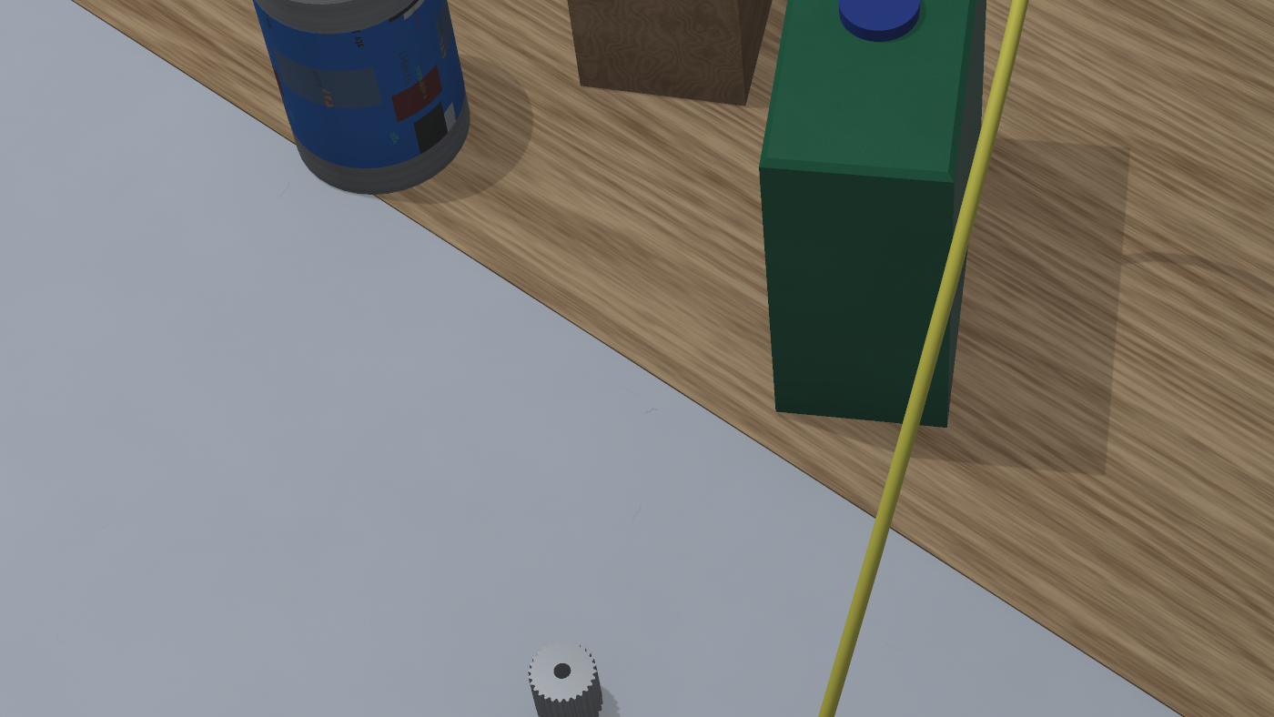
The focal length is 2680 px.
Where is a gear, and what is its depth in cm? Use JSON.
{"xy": [565, 681], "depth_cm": 79.9}
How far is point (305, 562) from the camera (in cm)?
85.4
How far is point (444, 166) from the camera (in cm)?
93.6
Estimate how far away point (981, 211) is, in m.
0.908
